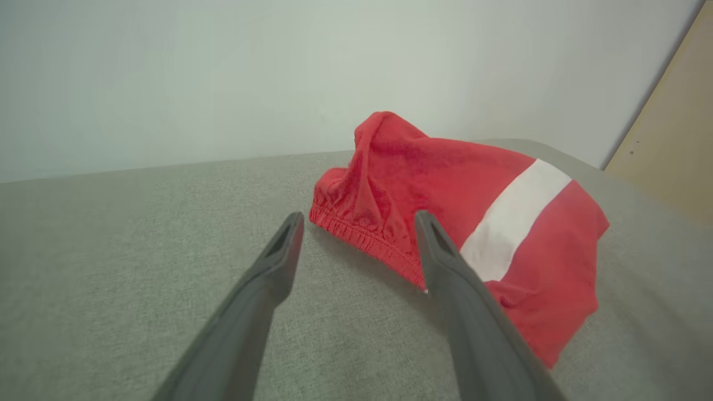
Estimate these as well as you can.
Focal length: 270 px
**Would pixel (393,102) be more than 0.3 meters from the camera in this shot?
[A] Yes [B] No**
[A]

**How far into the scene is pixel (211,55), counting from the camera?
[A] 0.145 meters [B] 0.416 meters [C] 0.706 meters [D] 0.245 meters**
[B]

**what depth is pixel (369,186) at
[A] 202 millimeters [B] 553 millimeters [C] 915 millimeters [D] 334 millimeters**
[A]

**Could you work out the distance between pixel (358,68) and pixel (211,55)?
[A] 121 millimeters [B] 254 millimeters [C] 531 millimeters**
[B]

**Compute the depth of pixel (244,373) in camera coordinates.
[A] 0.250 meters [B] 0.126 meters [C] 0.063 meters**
[C]

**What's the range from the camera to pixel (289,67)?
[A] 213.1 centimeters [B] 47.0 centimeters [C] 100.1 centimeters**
[B]

